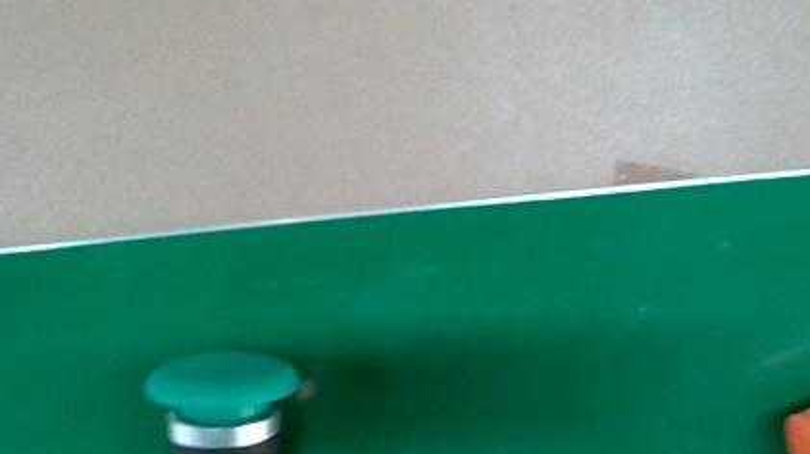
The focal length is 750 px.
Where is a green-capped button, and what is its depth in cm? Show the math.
Position in the image: (214, 389)
Edges: (145, 389), (297, 389)
Apparent size = 297 - 145 = 152 px
Physical size: about 4.0 cm
Depth = focal length * physical size / apparent size = 750 * 4.0 / 152 = 19.7 cm
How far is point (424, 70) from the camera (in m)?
0.274
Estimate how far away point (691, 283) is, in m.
0.208
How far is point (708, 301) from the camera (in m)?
0.208
